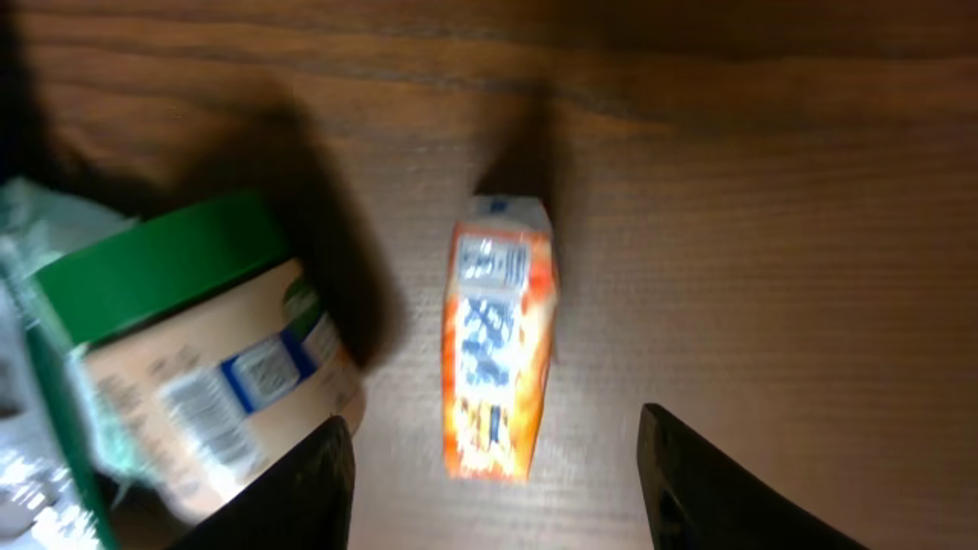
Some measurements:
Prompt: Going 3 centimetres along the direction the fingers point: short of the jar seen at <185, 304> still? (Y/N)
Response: Y

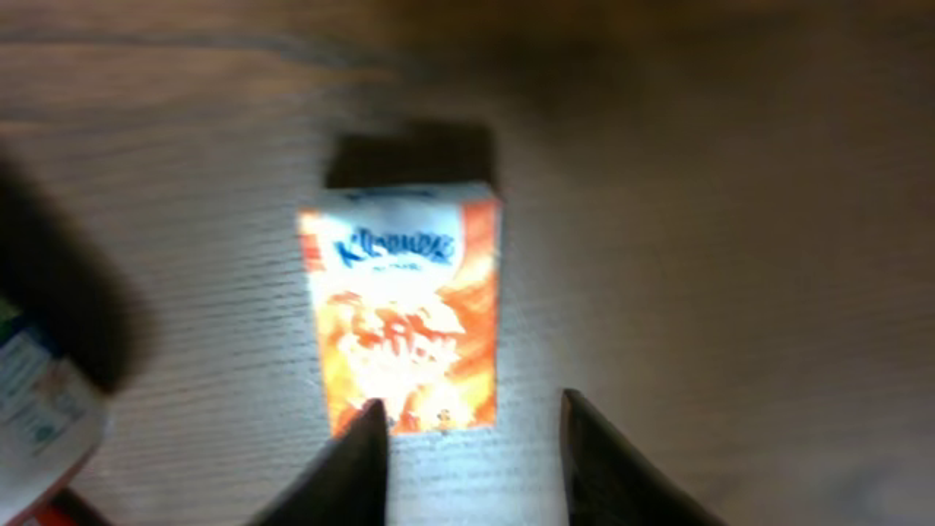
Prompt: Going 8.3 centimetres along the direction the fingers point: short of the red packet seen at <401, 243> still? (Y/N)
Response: N

